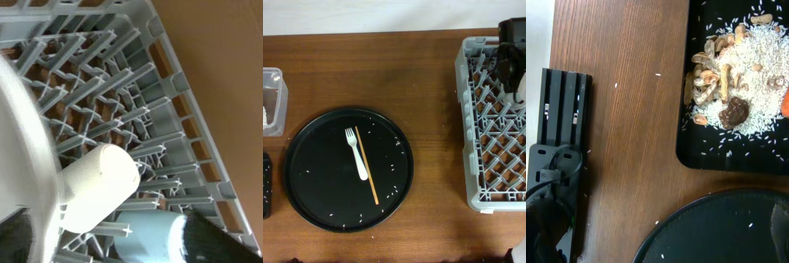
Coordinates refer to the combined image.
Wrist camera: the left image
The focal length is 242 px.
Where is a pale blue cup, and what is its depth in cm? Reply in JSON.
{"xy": [150, 234], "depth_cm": 28.1}
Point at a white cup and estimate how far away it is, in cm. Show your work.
Location: (97, 185)
Edge pixels: (72, 163), (112, 210)
Size in the image = sqrt((112 - 72)^2 + (210 - 163)^2) = 62 px
Physical size ≈ 6.5 cm
Distance = focal length * physical size / size in the image = 242 * 6.5 / 62 = 25.4 cm
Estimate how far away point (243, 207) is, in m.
0.529
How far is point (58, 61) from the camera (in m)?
0.323
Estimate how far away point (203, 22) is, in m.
0.466
